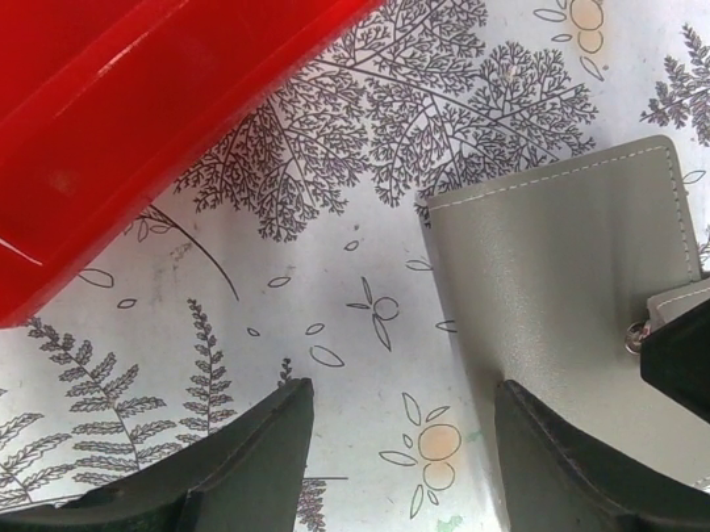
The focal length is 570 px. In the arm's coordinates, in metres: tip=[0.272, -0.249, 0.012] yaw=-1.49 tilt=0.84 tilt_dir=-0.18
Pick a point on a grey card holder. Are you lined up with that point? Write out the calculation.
Grey card holder: at (563, 243)
Where the gripper would land, going straight down: (396, 386)
Gap right in the picture ≈ 0.043 m
Gap up in the picture ≈ 0.040 m
Picture right, in the arm's axes = (cos(yaw), sin(yaw)) = (cos(-1.49), sin(-1.49)) = (0.081, -0.997)
Picture up, in the arm's axes = (-sin(yaw), cos(yaw)) = (0.997, 0.081)
Move = gap right * picture right + gap up * picture up = 0.043 * (0.081, -0.997) + 0.040 * (0.997, 0.081) = (0.043, -0.040) m
New position = tip + move = (0.272, -0.249) + (0.043, -0.040) = (0.315, -0.289) m
Distance to move = sqrt(0.043^2 + (-0.040)^2) = 0.059 m
Lined up (within 0.02 m)? 0.059 >= 0.02, so no
